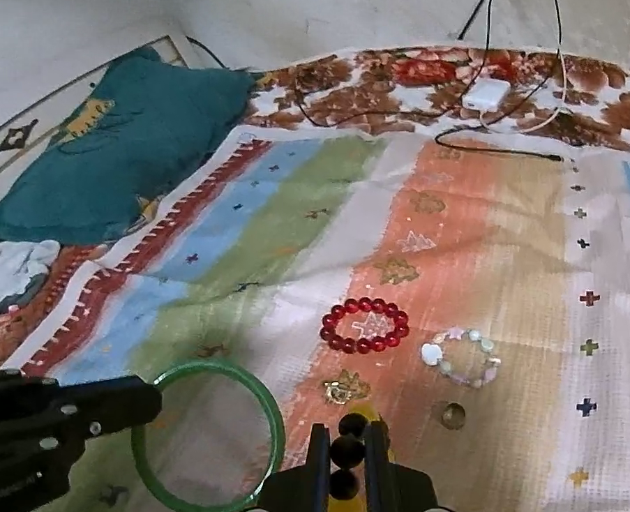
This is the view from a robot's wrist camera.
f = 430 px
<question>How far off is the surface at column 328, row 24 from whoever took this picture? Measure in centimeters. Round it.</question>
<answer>I'd say 99 centimeters.</answer>
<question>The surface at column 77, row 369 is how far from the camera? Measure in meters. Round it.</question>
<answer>It's roughly 0.42 meters from the lens.</answer>
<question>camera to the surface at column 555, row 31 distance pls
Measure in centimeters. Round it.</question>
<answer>About 75 centimeters.</answer>
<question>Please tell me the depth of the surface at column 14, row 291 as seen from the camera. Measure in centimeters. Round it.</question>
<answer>Maybe 57 centimeters.</answer>
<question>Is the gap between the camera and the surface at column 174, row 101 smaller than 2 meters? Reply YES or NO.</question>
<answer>YES</answer>
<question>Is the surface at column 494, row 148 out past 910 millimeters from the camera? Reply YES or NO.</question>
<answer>NO</answer>
